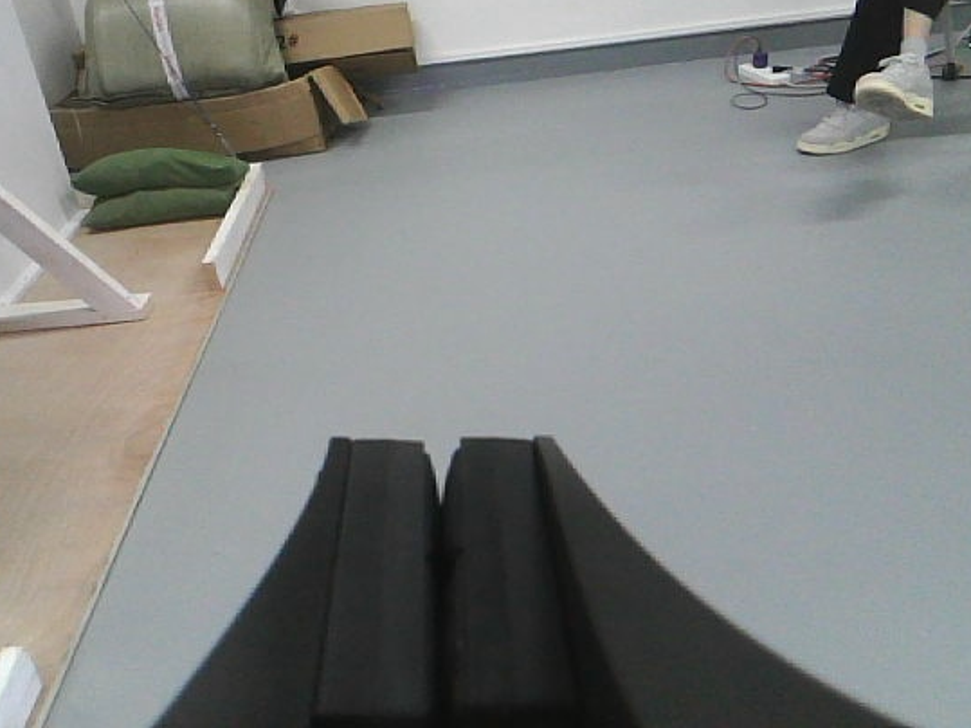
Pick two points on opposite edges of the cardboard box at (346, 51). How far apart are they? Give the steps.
Actual span: about 23.6 cm
Endpoints: (342, 9), (350, 78)
Apparent span = sqrt((350 - 342)^2 + (78 - 9)^2) = 69 px
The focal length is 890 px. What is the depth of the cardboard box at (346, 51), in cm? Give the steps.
Depth = focal length * actual span / apparent span = 890 * 23.6 / 69 = 304.4 cm
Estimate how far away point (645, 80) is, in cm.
325.1
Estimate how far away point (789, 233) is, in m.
2.10
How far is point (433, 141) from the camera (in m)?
2.96
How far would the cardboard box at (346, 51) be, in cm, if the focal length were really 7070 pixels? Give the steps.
Depth = focal length * actual span / apparent span = 7070 * 23.6 / 69 = 2418.1 cm
